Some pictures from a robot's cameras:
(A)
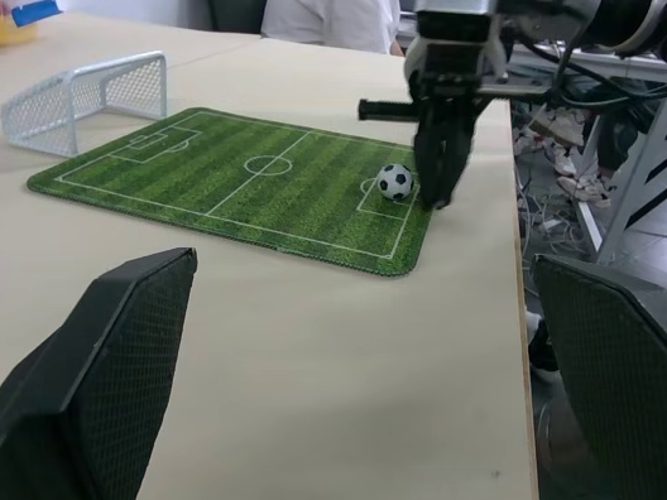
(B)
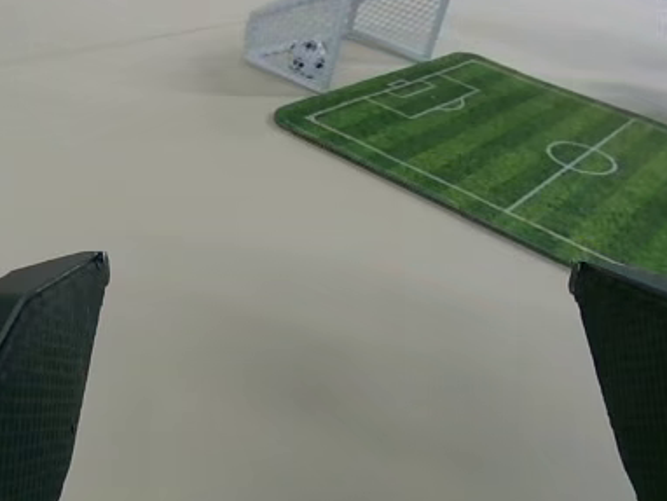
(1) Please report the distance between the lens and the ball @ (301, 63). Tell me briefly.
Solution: I'd say 35.5 cm.
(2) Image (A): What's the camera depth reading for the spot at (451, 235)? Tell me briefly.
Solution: 28.6 cm.
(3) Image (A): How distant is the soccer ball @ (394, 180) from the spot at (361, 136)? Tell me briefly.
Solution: I get 12.1 cm.
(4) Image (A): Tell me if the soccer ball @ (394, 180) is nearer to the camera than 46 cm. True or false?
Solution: true
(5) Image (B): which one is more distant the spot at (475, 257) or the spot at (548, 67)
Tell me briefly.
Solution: Probably the spot at (548, 67).
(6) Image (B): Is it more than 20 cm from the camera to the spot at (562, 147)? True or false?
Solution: true
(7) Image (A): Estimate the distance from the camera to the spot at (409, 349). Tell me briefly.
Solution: The camera is 20.1 cm from the spot at (409, 349).
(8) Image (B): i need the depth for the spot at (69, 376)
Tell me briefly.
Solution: 8.4 cm or so.
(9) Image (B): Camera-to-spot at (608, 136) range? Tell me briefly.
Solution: It's roughly 36.6 cm from the lens.
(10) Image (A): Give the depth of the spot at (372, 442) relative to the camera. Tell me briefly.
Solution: I'd say 16.2 cm.
